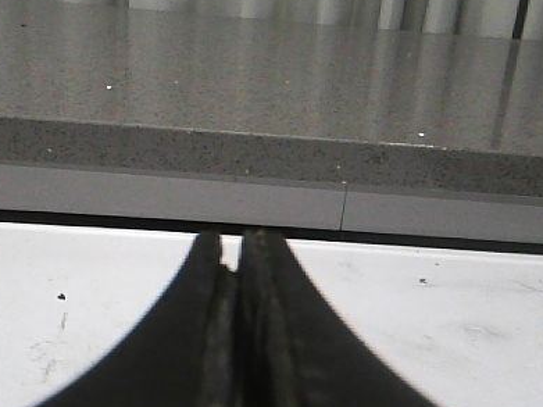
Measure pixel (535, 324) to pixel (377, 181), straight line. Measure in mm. around 162 mm
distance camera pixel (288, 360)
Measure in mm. around 81 mm
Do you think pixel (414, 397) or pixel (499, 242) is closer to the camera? pixel (414, 397)
